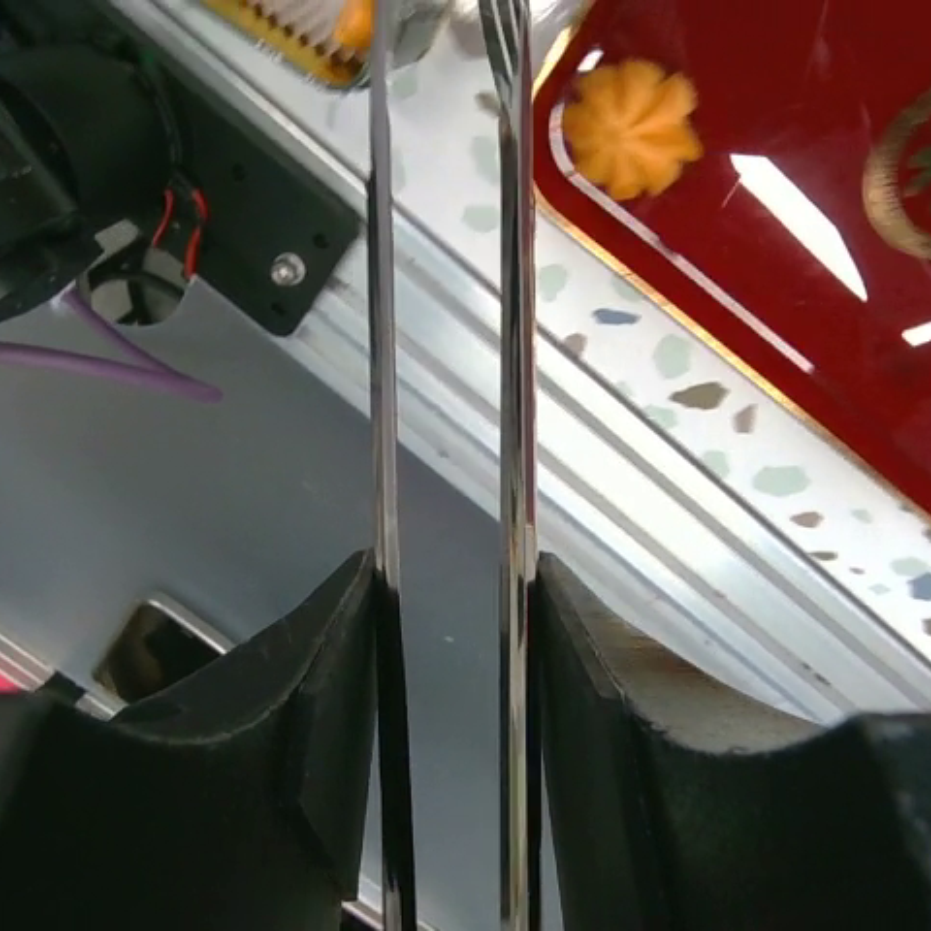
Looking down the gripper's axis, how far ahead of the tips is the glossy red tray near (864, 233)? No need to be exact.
Close to 13 cm.
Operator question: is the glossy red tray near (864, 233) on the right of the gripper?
Yes
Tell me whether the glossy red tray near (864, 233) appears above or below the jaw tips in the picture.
The glossy red tray near (864, 233) appears above the jaw tips in the picture.
